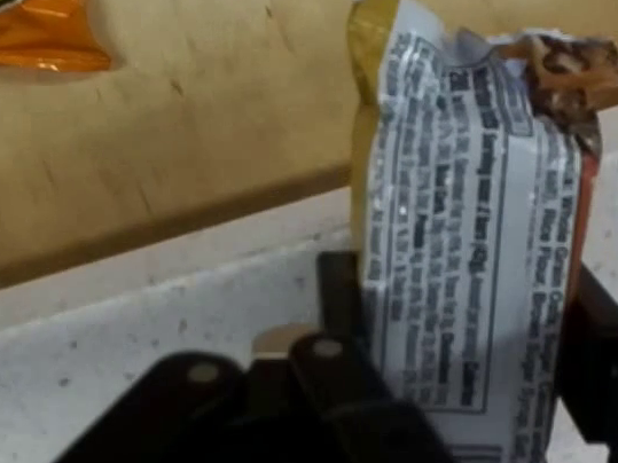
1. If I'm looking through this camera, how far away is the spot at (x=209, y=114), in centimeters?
34.1
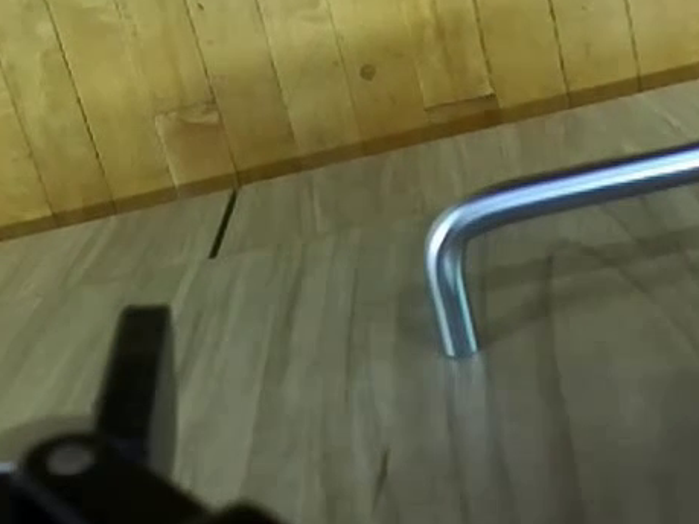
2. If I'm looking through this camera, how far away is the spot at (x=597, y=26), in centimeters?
93.1
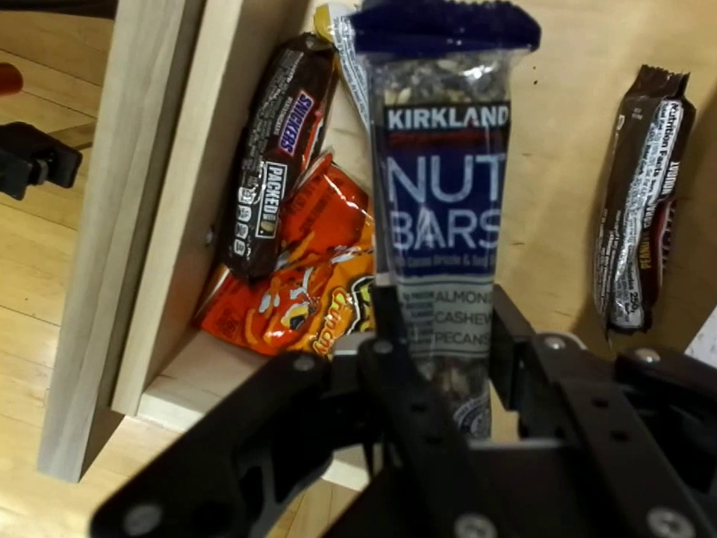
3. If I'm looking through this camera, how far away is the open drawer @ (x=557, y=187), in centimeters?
28.6
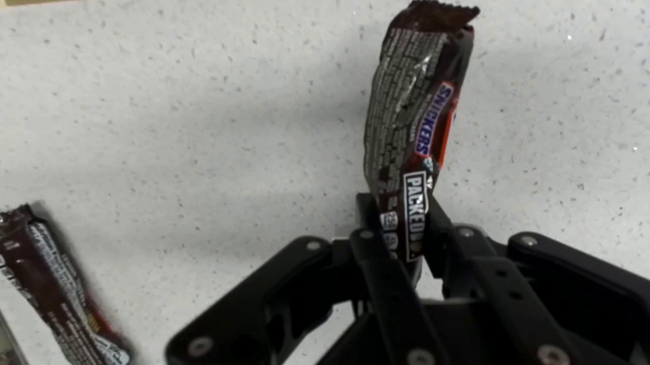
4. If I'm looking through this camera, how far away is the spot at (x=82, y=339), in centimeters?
23.3
